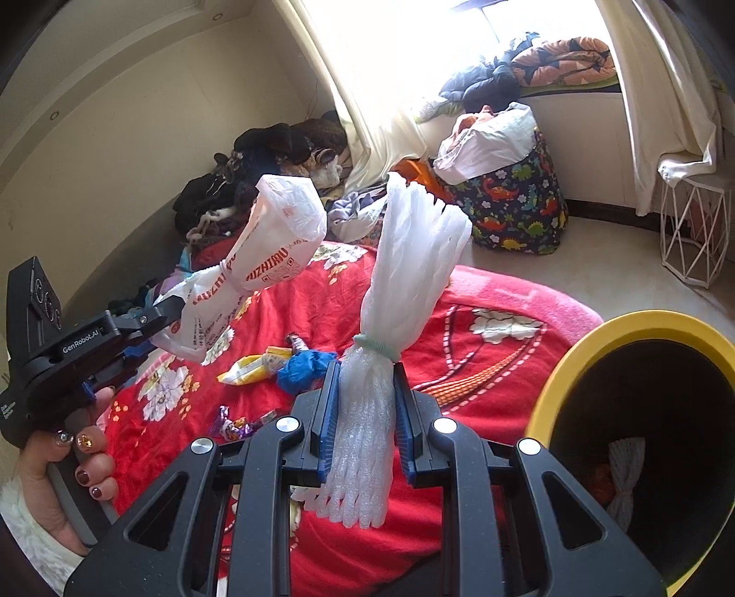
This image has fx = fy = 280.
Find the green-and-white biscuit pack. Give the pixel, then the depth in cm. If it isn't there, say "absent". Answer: absent
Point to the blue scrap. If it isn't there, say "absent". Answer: 303,368
